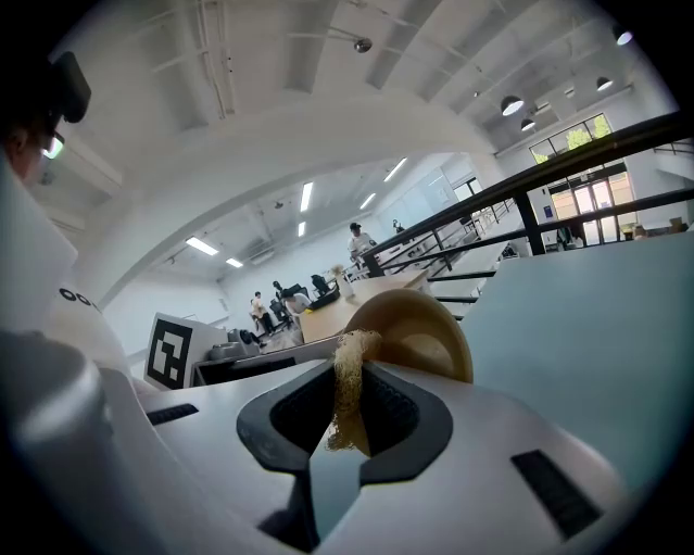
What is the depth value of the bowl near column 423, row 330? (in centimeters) Approximately 11.9 cm.
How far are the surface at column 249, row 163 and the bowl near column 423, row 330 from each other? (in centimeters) Approximately 221.4 cm.
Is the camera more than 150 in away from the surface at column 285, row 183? No.
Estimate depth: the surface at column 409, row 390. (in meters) Approximately 0.064 m.
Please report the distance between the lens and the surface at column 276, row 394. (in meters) Approximately 0.060 m.
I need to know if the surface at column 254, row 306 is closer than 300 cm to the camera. No.
